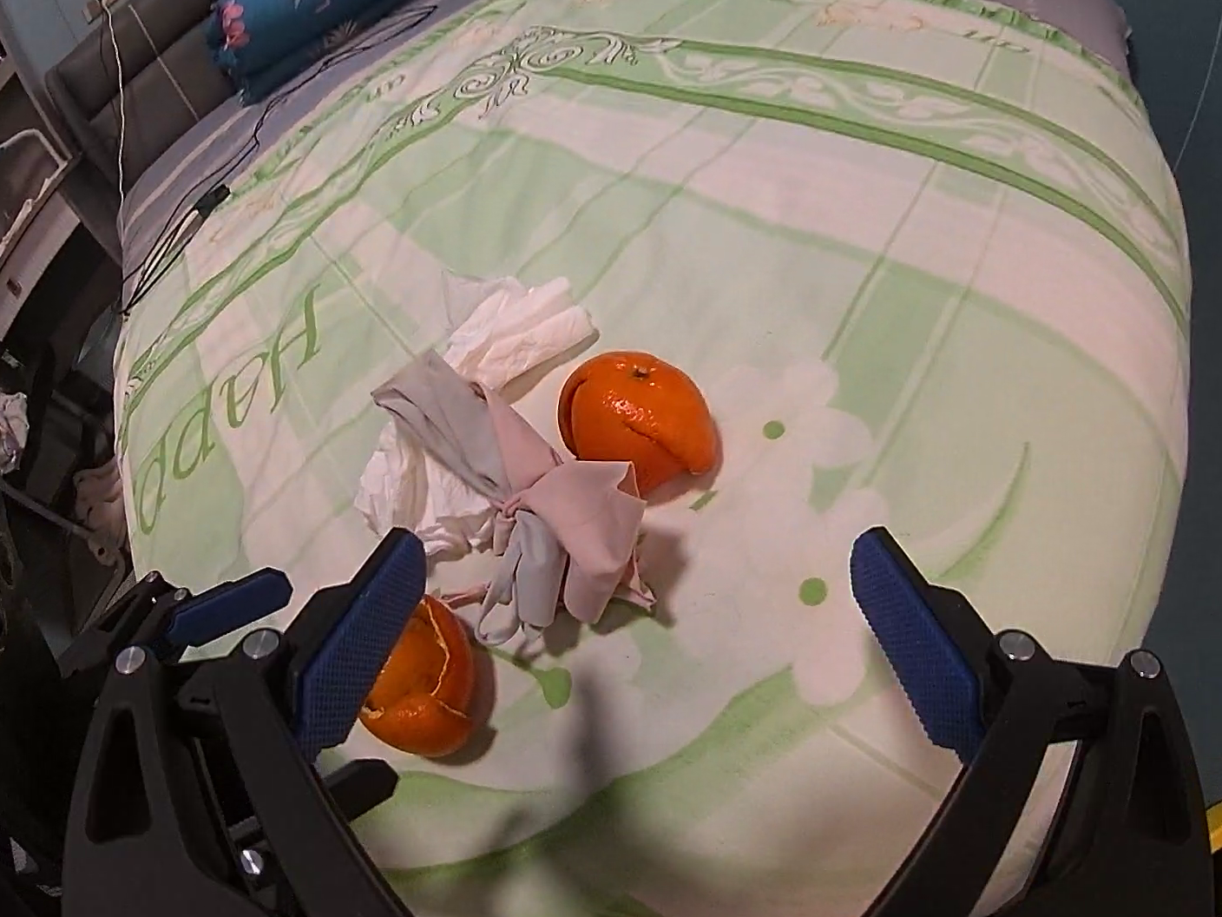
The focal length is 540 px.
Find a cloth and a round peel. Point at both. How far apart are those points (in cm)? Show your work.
Cloth: pixel (555, 511), depth ≈ 16.2 cm
Round peel: pixel (637, 425), depth ≈ 18.0 cm
Offset across the image ≈ 3.7 cm
Depth offset = 18.0 − 16.2 = 1.8 cm
Total distance = √(offset across the image² + depth offset²) = √(3.7² + 1.8²) = 4.1 cm
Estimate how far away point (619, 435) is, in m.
0.18
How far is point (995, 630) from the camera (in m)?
0.13
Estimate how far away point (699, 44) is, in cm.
41.3
